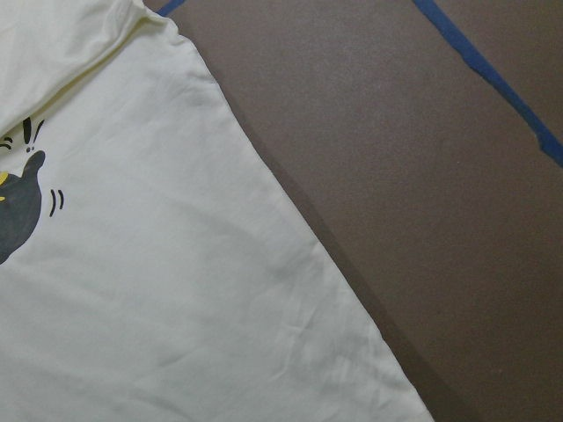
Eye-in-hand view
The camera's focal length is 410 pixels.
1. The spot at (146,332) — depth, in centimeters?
It's 26.9 centimeters away.
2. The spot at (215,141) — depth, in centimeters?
It's 28.8 centimeters away.
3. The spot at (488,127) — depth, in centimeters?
It's 23.4 centimeters away.
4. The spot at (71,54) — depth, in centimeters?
It's 34.6 centimeters away.
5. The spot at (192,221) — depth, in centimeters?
It's 27.8 centimeters away.
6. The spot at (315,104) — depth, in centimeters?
It's 27.2 centimeters away.
